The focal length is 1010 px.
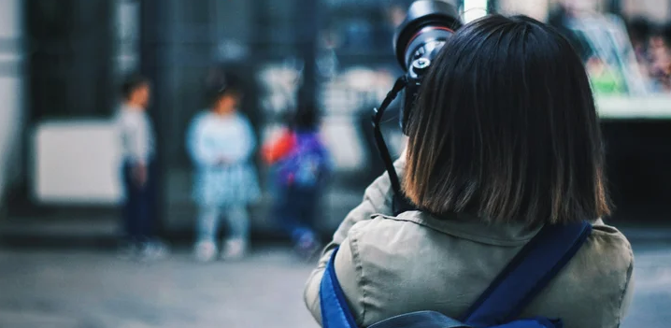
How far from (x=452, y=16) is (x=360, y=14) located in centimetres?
590

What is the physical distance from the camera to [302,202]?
24.5ft

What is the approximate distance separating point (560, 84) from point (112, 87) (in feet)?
23.4

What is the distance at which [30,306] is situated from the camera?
6.31 meters

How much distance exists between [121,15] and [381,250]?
6.78m

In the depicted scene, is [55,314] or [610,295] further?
[55,314]

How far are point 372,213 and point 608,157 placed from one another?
21.9 ft

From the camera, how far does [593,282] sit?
5.80 ft

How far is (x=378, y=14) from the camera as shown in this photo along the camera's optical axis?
8149 mm

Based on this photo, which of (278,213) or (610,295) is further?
(278,213)

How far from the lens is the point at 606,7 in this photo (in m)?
9.50

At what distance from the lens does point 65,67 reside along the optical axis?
8.15 m

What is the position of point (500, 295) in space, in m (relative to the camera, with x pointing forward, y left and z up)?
(1.73, -0.28, -0.23)

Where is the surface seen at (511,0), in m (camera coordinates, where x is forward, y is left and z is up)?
(9.26, -1.63, 1.51)

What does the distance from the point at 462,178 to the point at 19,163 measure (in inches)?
287

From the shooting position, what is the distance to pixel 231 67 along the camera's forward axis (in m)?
7.90

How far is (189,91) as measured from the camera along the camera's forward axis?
7.96 meters

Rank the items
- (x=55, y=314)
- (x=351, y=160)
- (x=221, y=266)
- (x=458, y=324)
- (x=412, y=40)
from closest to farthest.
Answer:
(x=458, y=324) < (x=412, y=40) < (x=55, y=314) < (x=221, y=266) < (x=351, y=160)

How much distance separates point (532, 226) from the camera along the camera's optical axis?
5.79 feet

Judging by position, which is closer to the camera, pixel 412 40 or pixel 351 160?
pixel 412 40

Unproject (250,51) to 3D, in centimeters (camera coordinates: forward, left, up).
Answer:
(787, 66, 88)

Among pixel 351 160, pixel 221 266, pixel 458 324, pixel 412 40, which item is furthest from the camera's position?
pixel 351 160

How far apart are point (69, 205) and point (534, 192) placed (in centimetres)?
737
